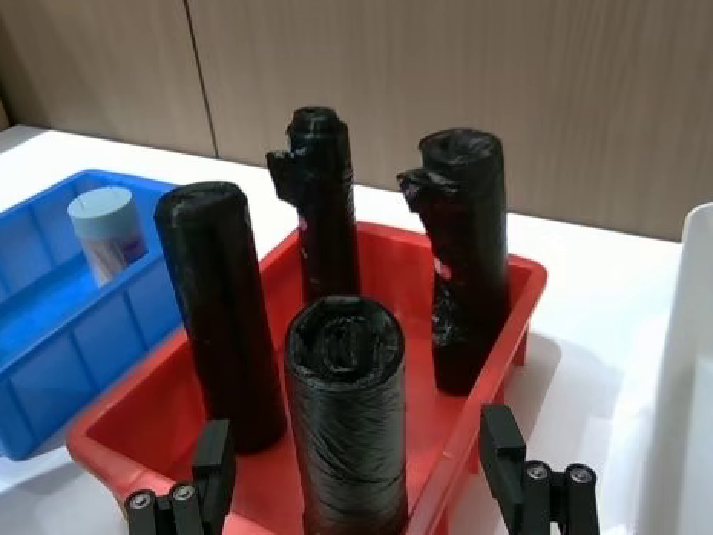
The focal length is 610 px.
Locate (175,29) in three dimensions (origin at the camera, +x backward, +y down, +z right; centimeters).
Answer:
(-64.5, -26.1, -19.9)

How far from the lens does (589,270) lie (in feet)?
1.635

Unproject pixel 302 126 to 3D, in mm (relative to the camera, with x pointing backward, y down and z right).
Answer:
(-369, -87, -33)

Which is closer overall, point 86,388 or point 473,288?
point 473,288

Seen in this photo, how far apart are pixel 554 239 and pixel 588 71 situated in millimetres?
146

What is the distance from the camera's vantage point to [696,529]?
314 millimetres

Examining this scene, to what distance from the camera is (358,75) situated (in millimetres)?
577

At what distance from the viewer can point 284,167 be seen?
37.6cm

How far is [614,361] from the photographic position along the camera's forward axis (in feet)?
1.352

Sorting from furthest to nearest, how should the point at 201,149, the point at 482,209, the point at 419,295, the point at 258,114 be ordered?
1. the point at 201,149
2. the point at 258,114
3. the point at 419,295
4. the point at 482,209

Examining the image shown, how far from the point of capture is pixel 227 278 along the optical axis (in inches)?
11.59

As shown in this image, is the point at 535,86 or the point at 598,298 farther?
the point at 535,86

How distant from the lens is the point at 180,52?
66.0 centimetres

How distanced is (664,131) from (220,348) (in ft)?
1.272

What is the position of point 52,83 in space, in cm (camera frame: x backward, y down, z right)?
(-78.3, -24.6, -40.6)

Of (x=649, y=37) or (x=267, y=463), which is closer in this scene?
(x=267, y=463)

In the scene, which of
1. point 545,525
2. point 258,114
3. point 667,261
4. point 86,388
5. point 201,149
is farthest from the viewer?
point 201,149

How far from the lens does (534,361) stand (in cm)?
41.7

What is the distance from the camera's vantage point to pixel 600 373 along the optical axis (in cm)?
40.4

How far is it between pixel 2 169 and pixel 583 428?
0.717 m

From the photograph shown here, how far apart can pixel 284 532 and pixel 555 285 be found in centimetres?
28.5

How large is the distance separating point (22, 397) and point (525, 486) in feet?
1.037

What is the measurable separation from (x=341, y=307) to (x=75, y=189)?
16.19 inches
